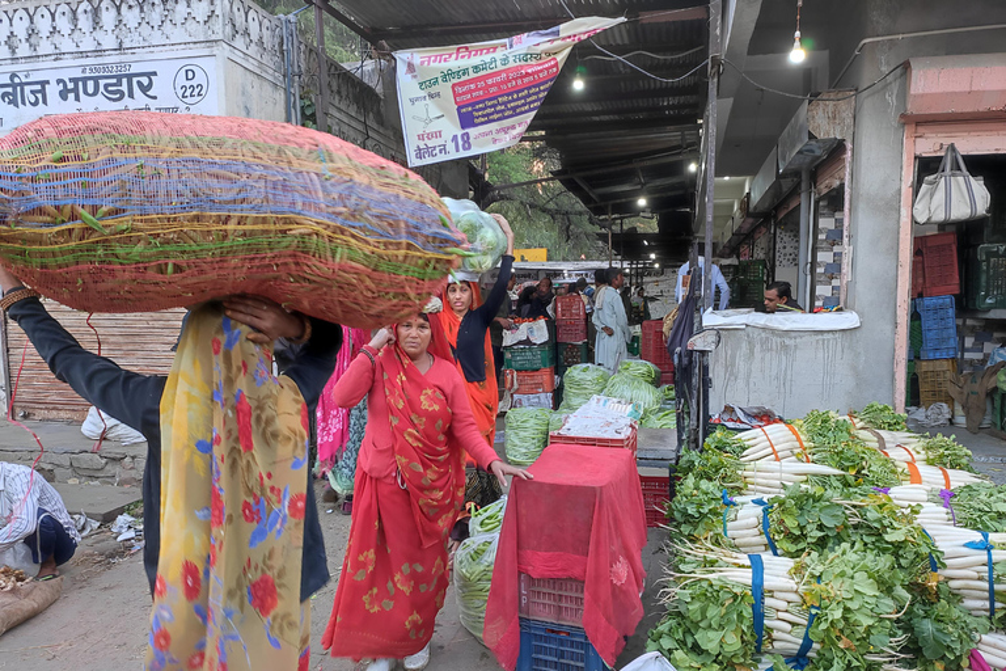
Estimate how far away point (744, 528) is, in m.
2.922
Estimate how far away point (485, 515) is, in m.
3.334
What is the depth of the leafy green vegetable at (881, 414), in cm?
448.4
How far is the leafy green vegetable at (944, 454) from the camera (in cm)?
377.5
